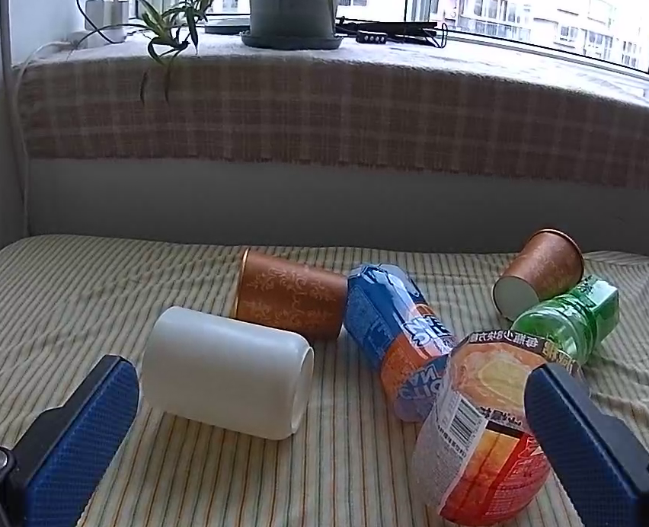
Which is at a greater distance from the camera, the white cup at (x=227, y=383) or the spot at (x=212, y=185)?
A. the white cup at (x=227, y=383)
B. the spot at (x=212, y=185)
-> B
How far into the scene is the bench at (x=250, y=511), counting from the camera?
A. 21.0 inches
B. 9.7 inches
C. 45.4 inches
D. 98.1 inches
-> B
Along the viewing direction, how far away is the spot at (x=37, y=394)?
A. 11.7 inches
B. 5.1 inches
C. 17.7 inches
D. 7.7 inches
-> A
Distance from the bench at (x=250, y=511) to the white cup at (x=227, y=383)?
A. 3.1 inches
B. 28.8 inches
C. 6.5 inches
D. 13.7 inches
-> A
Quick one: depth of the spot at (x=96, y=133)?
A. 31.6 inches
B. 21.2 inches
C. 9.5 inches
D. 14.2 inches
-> B
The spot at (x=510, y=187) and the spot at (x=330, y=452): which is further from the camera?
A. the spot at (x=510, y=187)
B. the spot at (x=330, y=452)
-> A
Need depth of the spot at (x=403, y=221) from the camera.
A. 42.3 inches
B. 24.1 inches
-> B
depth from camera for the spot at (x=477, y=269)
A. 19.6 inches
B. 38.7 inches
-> A
